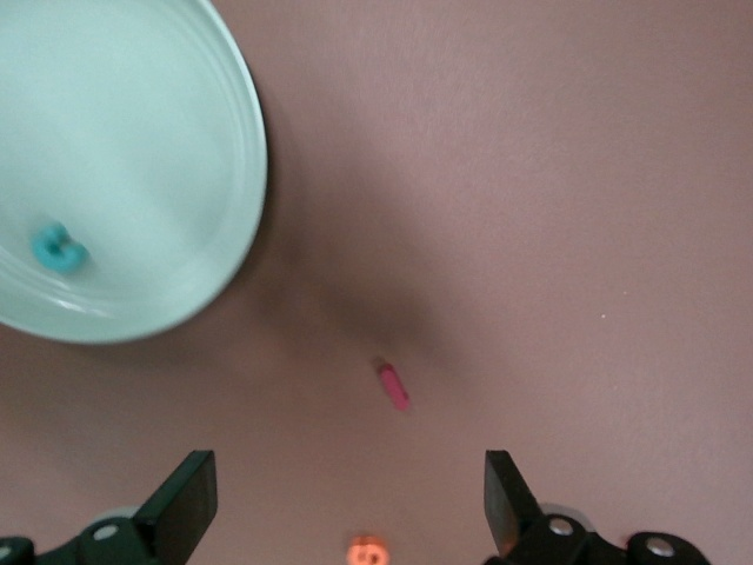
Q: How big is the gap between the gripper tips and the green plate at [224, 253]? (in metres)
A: The gap is 0.126 meters.
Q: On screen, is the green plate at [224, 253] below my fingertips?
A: No.
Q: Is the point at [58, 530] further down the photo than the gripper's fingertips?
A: Yes.
